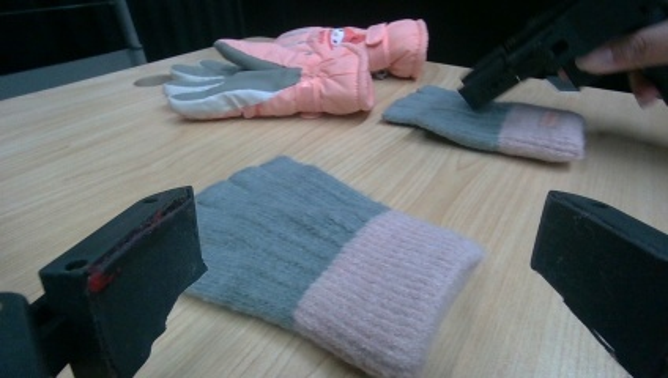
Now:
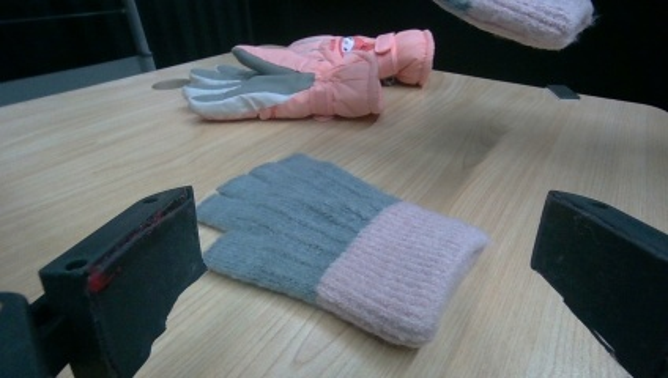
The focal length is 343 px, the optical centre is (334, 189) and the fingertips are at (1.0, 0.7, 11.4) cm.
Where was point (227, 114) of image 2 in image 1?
[209, 113]
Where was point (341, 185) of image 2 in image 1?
[325, 191]
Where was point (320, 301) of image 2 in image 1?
[298, 328]
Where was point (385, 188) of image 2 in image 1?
[373, 194]
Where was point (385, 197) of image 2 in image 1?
[372, 205]
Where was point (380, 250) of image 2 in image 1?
[365, 269]
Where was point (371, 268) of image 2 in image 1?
[353, 290]
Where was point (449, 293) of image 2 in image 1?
[439, 321]
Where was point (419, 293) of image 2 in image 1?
[406, 322]
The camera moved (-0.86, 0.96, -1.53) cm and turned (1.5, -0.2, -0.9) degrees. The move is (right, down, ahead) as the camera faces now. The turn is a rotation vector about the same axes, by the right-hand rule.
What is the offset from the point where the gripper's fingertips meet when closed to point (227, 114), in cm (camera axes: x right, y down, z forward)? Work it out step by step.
In image 1: (209, 113)
Lens distortion: small
Corrected for the turn = (209, 113) rotated by (-1.5, 0.2, 0.9) degrees = (212, 121)
Disparity in x = 212 − 227 = -15 px
Pixels from centre = 212 − 334 = -122 px
Depth = (focal length × move right − pixels from centre × move ahead) ÷ disparity = (343 × (-0.86) − (-122) × (-1.53)) ÷ (-15) = (-294.98 − 186.66) ÷ (-15) = -481.64 ÷ (-15) = 32.1 cm
Right of the camera = (x − centre x) × depth ÷ focal length = (227 − 334) × 32.1 ÷ 343 = -10.0 cm
Down from the camera = (y − centre y) × depth ÷ focal length = (114 − 189) × 32.1 ÷ 343 = -7.0 cm
From the fingertips = (right, down, depth) − fingertips = (-10.0, -7.0, 32.1) − (1.0, 0.7, 11.4) = (-11.0, -7.7, 20.7) cm
Between the fingers? no
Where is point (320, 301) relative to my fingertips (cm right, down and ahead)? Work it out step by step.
In image 1: (298, 328)
Lens distortion: small
Corrected for the turn = (298, 328) rotated by (-1.5, 0.2, 0.9) degrees = (297, 338)
Disparity in y = 338 − 301 = 37 px
Pixels from centre = 338 − 189 = 149 px
Depth = (focal length × move down − pixels from centre × move ahead) ÷ disparity = (343 × 0.96 − 149 × (-1.53)) ÷ 37 = (329.28 − (-227.97)) ÷ 37 = 557.25 ÷ 37 = 15.1 cm
Right of the camera = (x − centre x) × depth ÷ focal length = (320 − 334) × 15.1 ÷ 343 = -0.6 cm
Down from the camera = (y − centre y) × depth ÷ focal length = (301 − 189) × 15.1 ÷ 343 = 4.9 cm
From the fingertips = (right, down, depth) − fingertips = (-0.6, 4.9, 15.1) − (1.0, 0.7, 11.4) = (-1.6, 4.2, 3.7) cm
Between the fingers? no
